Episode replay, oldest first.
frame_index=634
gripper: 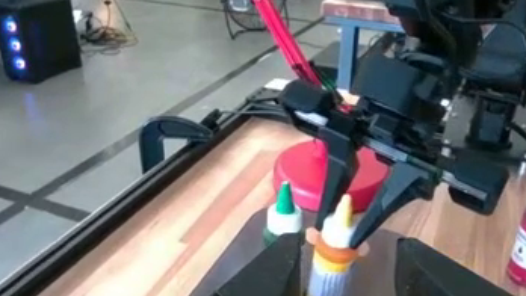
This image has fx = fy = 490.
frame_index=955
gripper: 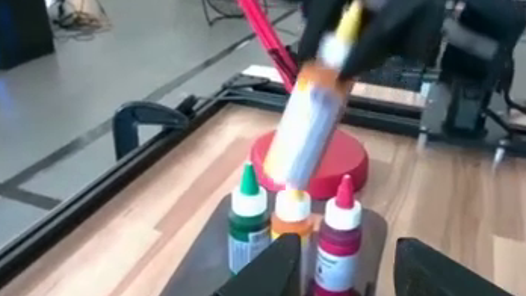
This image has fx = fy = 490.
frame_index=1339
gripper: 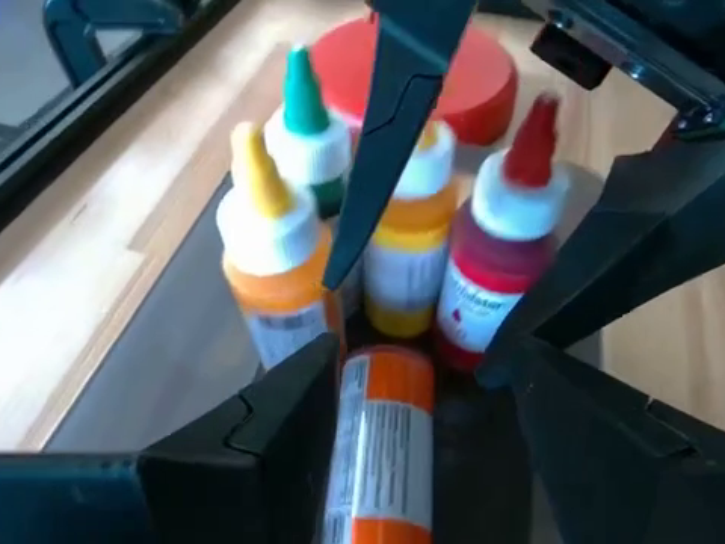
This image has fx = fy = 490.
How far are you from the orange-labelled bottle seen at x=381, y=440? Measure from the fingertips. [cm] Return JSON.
{"answer_cm": 6.0}
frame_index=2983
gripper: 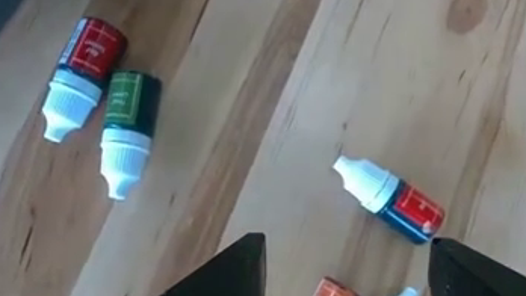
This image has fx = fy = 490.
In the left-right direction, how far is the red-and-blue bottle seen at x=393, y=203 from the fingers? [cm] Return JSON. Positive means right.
{"right_cm": 2.2}
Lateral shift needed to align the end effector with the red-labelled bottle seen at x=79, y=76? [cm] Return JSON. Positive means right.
{"right_cm": -9.7}
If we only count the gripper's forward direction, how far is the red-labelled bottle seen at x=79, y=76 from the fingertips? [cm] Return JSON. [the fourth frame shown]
{"answer_cm": 8.6}
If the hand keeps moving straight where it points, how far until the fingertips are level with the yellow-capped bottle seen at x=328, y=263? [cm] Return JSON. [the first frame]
{"answer_cm": 24.8}
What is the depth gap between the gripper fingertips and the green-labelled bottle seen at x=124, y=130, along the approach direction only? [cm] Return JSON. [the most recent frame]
{"answer_cm": 7.9}
